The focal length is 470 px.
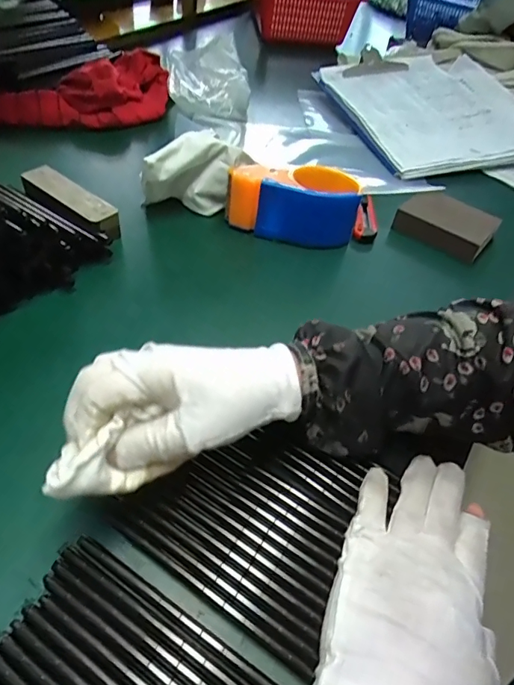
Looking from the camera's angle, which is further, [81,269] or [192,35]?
[192,35]

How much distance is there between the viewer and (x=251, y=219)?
0.496 m

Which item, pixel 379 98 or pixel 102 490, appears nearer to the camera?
pixel 102 490

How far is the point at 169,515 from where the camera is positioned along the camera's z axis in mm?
287

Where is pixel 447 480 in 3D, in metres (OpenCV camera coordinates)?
(0.124, 0.090, 0.307)

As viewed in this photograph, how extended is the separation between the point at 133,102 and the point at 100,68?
0.060m

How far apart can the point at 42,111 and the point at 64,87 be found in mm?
54

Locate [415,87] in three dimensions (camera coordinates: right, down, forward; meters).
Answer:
(0.259, -0.419, 0.774)

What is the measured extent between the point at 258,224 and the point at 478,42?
2.130 ft

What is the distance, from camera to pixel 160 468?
0.870 ft

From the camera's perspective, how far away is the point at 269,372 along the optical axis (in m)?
0.266

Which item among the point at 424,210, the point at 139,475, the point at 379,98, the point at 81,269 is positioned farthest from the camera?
the point at 379,98

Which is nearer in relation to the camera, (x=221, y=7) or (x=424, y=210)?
(x=424, y=210)

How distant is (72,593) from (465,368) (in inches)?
9.89

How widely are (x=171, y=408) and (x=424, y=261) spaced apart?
1.203 ft

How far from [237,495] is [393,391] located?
117 millimetres

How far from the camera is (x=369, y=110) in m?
0.718

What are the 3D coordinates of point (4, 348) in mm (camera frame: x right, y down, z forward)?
(-204, 5, 382)

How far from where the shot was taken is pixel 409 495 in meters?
0.295

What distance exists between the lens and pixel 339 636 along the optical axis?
228mm

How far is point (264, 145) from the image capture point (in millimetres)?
674

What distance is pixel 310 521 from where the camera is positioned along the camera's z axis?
293 mm

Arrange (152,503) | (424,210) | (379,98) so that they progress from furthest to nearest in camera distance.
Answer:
(379,98) → (424,210) → (152,503)
